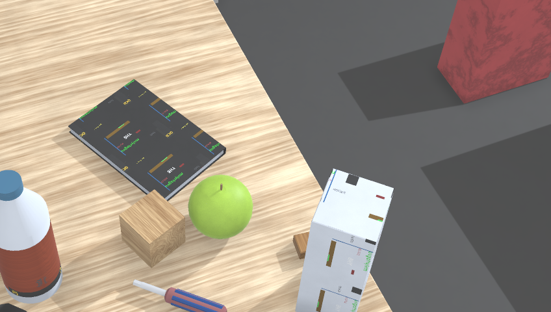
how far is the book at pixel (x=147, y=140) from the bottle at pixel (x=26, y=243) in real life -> 280 mm.
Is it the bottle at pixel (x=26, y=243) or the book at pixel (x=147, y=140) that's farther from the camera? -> The book.
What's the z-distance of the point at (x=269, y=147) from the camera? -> 1212 mm.
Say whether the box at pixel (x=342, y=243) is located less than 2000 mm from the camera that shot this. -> Yes.
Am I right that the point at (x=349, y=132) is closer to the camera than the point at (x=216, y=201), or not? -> No.
